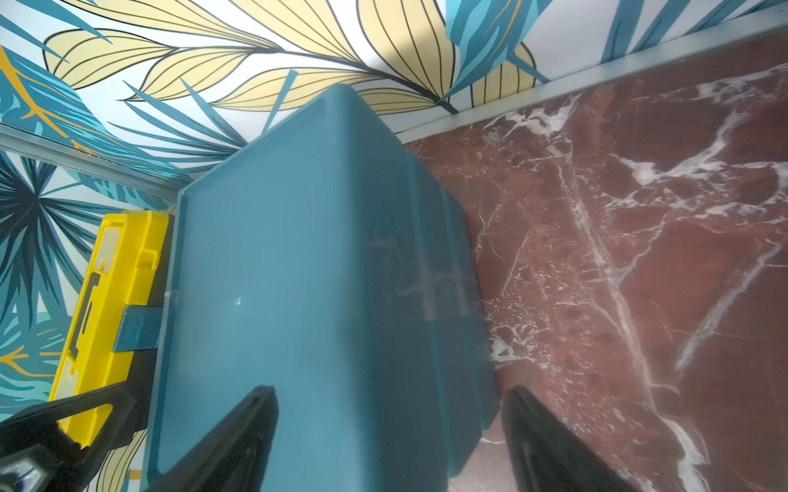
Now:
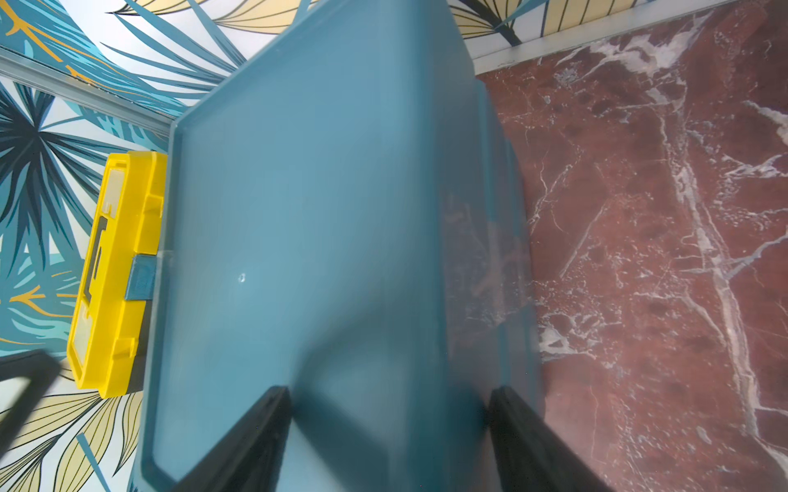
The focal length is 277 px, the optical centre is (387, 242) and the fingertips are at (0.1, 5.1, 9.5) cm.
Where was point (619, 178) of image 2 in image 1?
[535, 213]
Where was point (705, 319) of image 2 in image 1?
[607, 318]
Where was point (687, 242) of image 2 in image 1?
[587, 259]
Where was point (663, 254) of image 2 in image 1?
[572, 269]
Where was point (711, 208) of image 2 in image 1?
[599, 232]
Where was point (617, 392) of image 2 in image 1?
[553, 388]
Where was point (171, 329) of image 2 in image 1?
[174, 354]
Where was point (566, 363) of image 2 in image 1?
[513, 368]
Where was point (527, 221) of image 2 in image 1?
[472, 251]
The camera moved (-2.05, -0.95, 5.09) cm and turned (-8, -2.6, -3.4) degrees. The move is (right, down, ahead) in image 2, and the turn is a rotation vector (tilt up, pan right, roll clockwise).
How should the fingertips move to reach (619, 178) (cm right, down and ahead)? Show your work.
In image 1: (535, 213)
Lens distortion: small
Corrected for the turn = (535, 213) rotated by (8, 2.6, 3.4) degrees = (558, 182)
Shift in x = 558 − 619 = -61 px
Pixels from centre = 558 − 387 = 171 px
Depth = (focal length × move right − pixels from centre × move ahead) / shift = (277 × (-2.05) − 171 × 5.09) / (-61) = (-567.85 − 870.39) / (-61) = -1438.24 / (-61) = 23.6 cm
Right of the camera ≈ 19.9 cm
Down from the camera ≈ -5.1 cm
Offset = (right, down, depth) − fingertips = (19.9, -5.1, 23.6) − (0.1, 5.1, 9.5) = (19.8, -10.2, 14.1) cm
Is that point where the fingertips would close? no
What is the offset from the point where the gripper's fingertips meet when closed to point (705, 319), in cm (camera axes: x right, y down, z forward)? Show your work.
In image 1: (607, 318)
Lens distortion: small
Corrected for the turn = (607, 318) rotated by (8, 2.6, 3.4) degrees = (617, 293)
Shift in x = 617 − 705 = -88 px
Pixels from centre = 617 − 387 = 230 px
Depth = (focal length × move right − pixels from centre × move ahead) / shift = (277 × (-2.05) − 230 × 5.09) / (-88) = (-567.85 − 1170.7) / (-88) = -1738.55 / (-88) = 19.8 cm
Right of the camera ≈ 22.8 cm
Down from the camera ≈ 5.2 cm
Offset = (right, down, depth) − fingertips = (22.8, 5.2, 19.8) − (0.1, 5.1, 9.5) = (22.7, 0.1, 10.3) cm
Is that point where the fingertips would close? no
